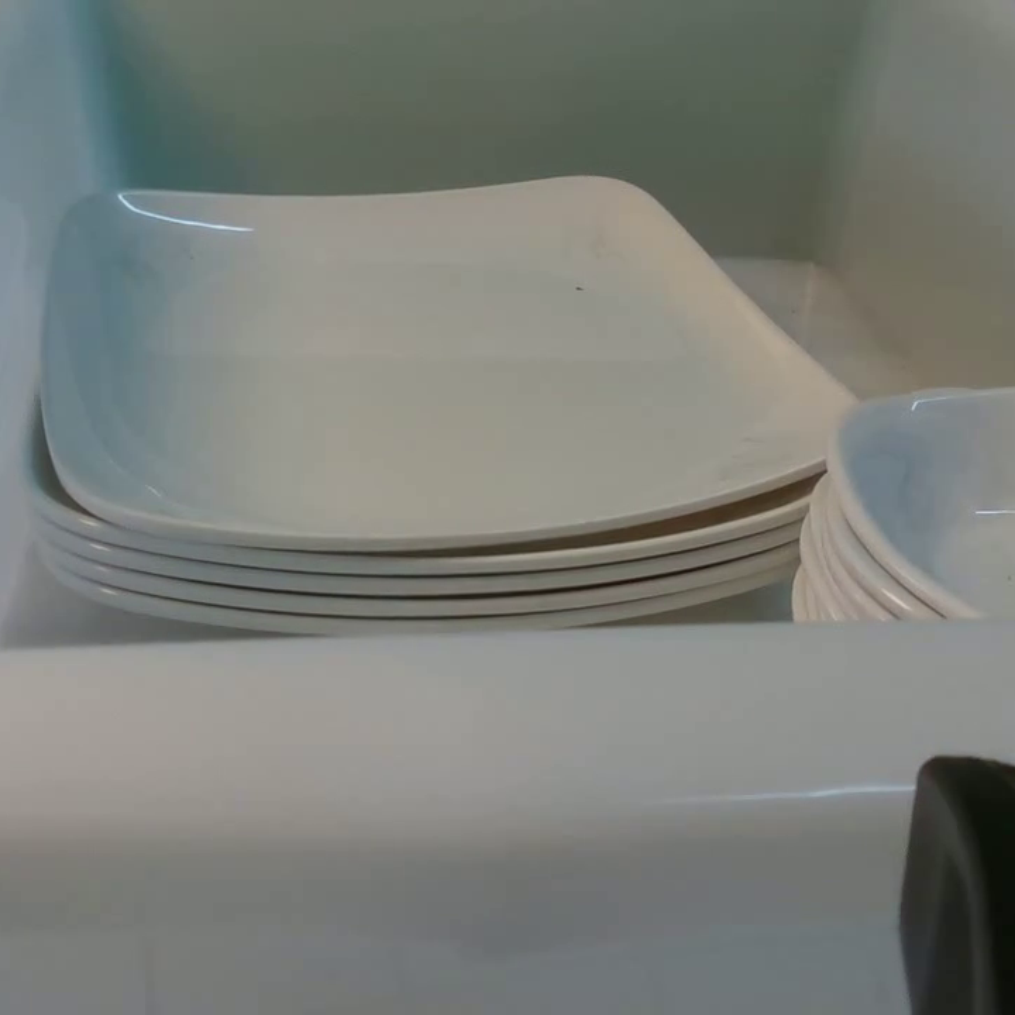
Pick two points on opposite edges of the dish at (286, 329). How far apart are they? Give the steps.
True size ≈ 24.3 cm
Edges: (43, 379), (806, 354)
Size in pixels = √((806 - 43)² + (379 - 354)²) = 763 px
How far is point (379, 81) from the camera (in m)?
0.541
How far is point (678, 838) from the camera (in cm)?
12.9
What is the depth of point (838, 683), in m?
0.144
